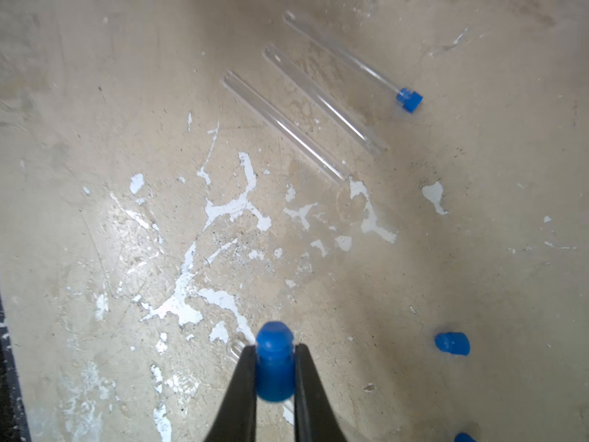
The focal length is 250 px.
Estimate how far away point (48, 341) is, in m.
0.196
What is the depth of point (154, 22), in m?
0.250
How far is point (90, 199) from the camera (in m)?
0.217
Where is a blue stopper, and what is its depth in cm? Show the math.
Position in the image: (275, 364)
Endpoints: (256, 361), (294, 361)
Size in pixels = 294 - 256 = 38 px
True size ≈ 1.3 cm
Depth = focal length × true size / size in pixels = 250 × 1.3 / 38 = 8.6 cm
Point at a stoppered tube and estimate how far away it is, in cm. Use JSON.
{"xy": [351, 57], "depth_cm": 25.4}
